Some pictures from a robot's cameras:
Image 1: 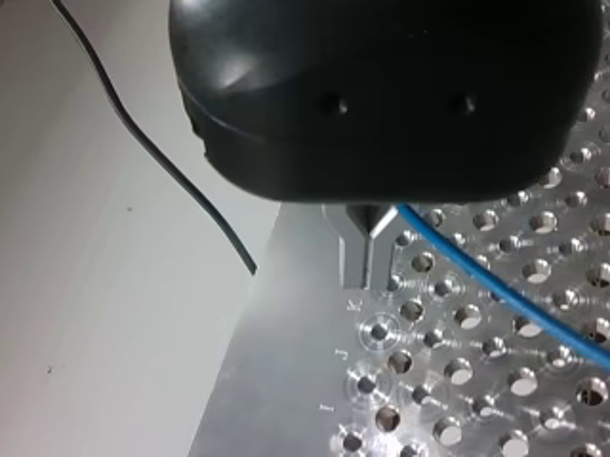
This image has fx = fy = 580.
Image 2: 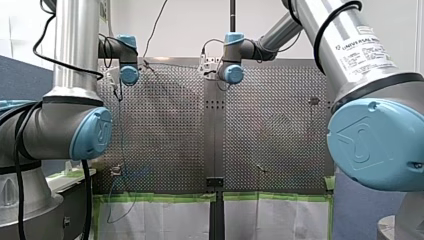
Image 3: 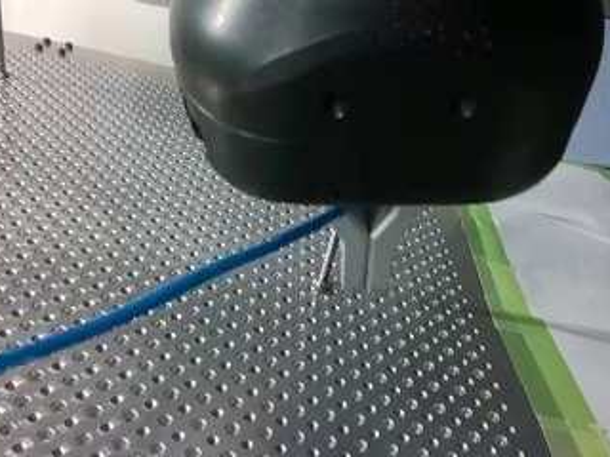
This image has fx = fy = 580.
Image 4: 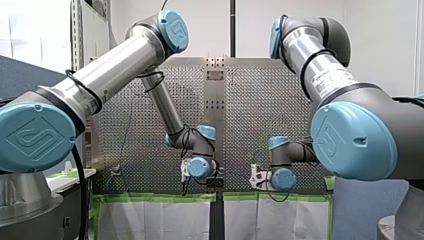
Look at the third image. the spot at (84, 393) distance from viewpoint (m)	0.349
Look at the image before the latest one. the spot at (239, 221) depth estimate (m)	0.543
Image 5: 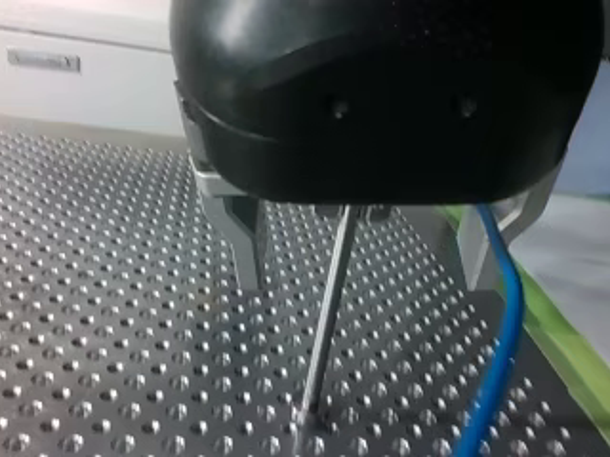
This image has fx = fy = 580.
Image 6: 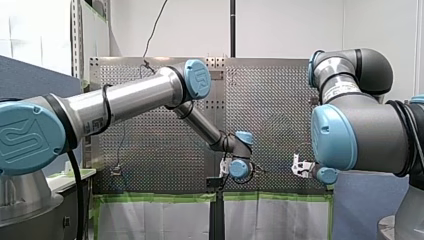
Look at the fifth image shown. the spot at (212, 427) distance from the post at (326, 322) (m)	0.069
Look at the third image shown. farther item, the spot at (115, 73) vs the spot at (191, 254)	spot at (115, 73)
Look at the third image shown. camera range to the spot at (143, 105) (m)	0.720
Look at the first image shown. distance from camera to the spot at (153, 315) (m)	1.136
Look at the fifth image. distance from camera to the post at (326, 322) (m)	0.246
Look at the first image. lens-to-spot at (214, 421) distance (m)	0.217
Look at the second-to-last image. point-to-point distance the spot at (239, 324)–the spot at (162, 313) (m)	0.043
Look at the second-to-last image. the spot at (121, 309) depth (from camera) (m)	0.327
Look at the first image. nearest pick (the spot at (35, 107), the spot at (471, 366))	spot at (471, 366)
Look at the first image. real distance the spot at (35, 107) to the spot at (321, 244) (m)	1.713
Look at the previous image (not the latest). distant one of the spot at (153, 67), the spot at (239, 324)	spot at (153, 67)
